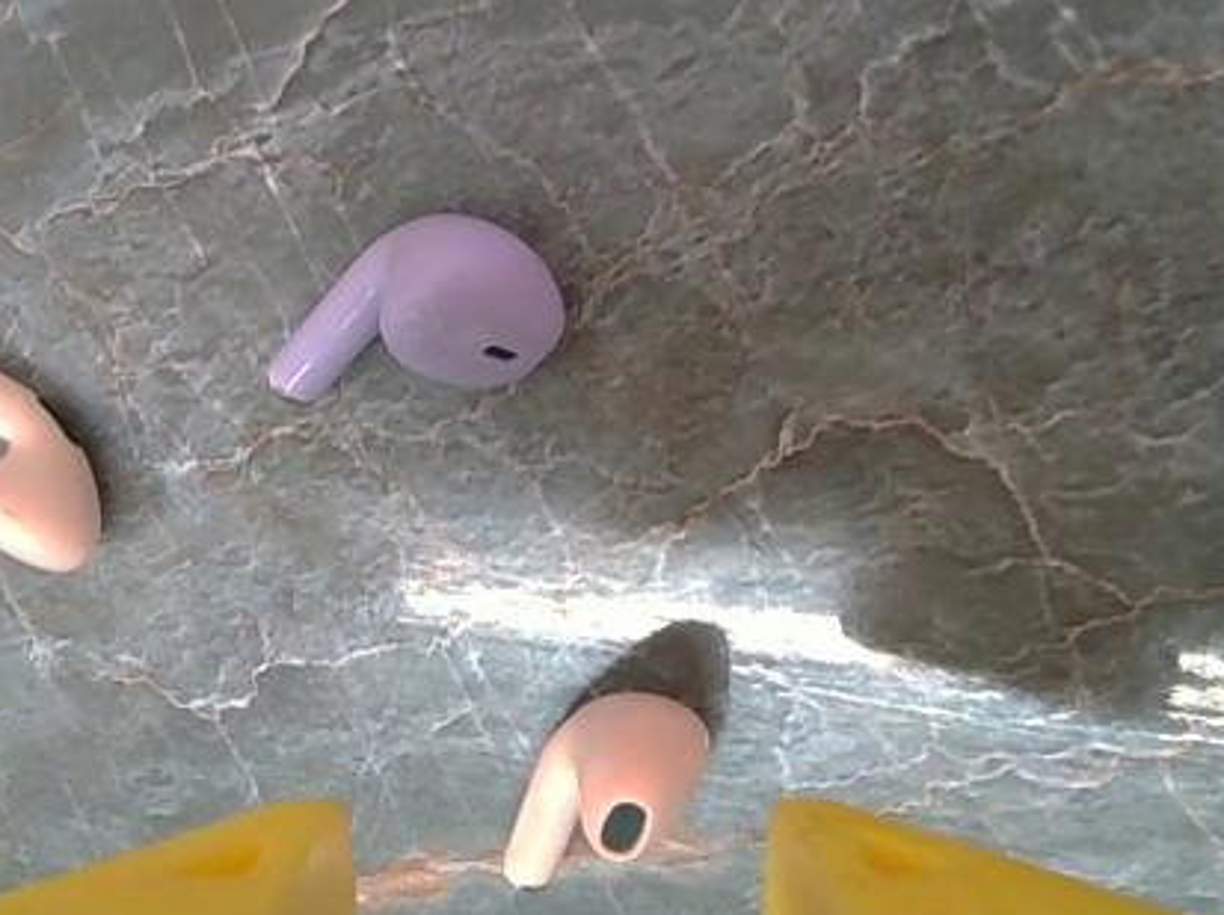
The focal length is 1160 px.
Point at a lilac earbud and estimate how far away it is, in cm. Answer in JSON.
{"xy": [440, 300], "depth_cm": 10.1}
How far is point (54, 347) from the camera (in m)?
0.133
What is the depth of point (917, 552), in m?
0.105
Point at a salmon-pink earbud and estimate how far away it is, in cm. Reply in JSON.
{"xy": [10, 469], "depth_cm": 12.9}
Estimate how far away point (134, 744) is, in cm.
15.0
